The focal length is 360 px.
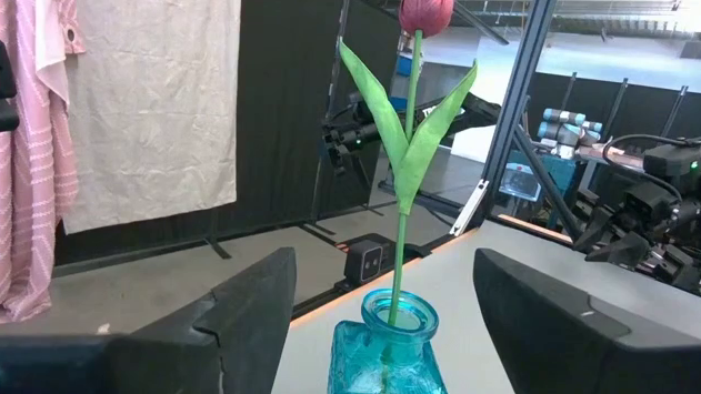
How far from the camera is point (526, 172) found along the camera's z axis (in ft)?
8.18

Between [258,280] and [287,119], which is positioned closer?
[258,280]

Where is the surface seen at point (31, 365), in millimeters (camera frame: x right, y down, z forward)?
(-32, 17, 35)

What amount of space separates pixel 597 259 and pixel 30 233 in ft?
6.22

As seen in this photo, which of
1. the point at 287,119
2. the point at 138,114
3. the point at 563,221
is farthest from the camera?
the point at 287,119

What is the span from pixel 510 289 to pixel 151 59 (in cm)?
201.9

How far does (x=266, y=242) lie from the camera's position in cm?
241.8

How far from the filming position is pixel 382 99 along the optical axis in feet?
0.74

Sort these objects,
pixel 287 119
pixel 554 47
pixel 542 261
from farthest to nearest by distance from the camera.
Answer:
pixel 554 47
pixel 287 119
pixel 542 261

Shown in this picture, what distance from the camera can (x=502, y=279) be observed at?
0.291 ft

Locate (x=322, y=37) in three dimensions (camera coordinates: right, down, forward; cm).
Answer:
(-18.7, -107.8, 242.1)

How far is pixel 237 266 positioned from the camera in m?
2.09

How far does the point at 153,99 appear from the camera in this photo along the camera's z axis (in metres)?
1.78

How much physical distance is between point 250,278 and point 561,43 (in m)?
5.28

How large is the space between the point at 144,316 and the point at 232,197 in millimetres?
903

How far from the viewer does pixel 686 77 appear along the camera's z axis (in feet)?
11.51

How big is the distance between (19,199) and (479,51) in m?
4.71

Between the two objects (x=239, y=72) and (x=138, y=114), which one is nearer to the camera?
(x=138, y=114)

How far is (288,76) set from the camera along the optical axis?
2.31 metres

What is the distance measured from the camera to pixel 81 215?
5.637 ft

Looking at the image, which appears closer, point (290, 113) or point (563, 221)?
point (563, 221)

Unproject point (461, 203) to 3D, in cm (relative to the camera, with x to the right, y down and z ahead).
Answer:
(27.8, 1.7, 89.4)

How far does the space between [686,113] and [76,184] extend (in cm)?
480.0
